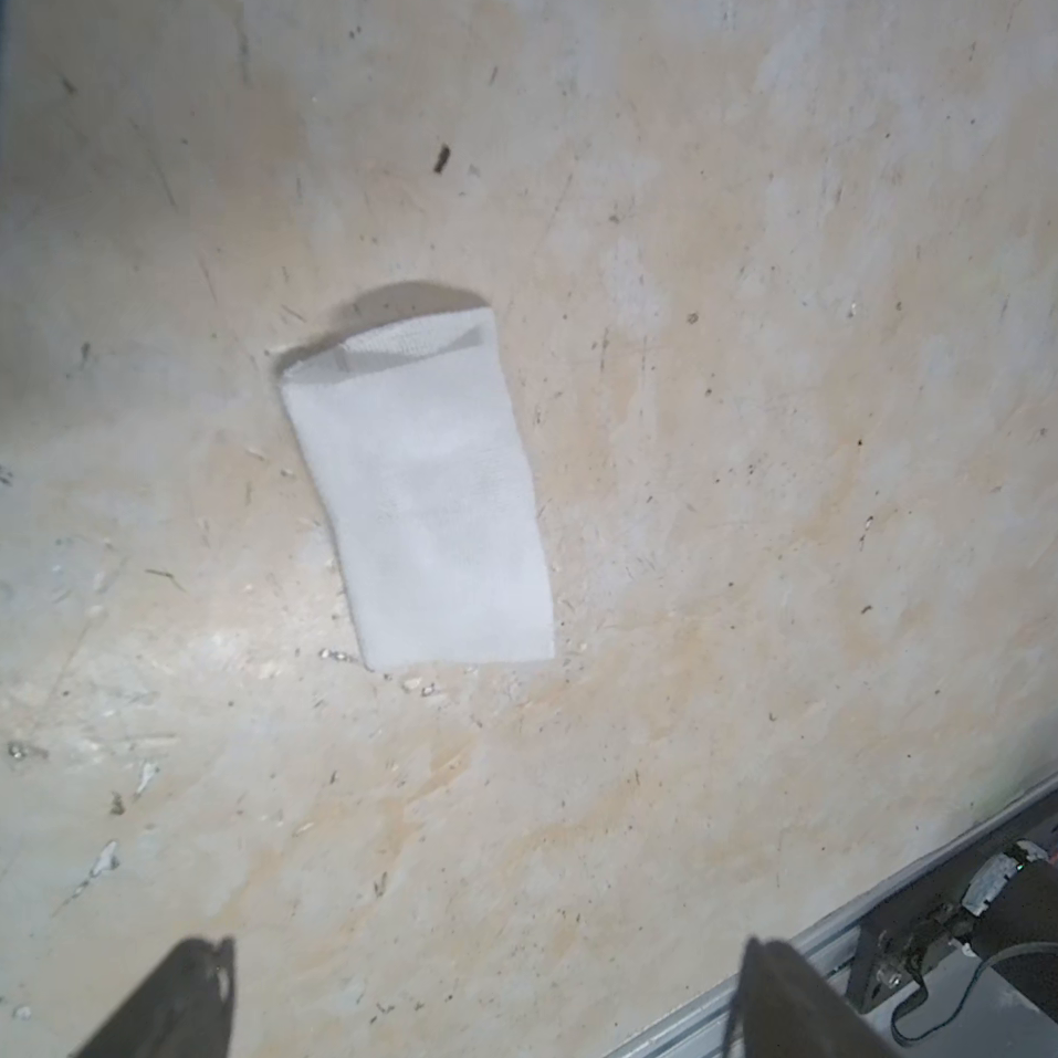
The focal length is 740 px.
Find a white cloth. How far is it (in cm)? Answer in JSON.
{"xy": [397, 401], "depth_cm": 15.3}
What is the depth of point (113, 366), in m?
0.133
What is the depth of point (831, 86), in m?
0.184
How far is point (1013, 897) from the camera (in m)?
0.398
